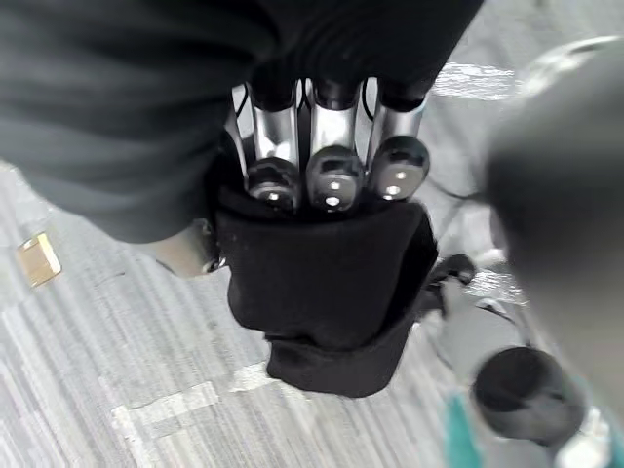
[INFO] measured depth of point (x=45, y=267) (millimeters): 787
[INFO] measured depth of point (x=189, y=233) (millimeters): 89
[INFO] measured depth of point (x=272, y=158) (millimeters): 93
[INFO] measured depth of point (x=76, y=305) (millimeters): 798
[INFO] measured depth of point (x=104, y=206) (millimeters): 71
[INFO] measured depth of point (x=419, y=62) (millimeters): 70
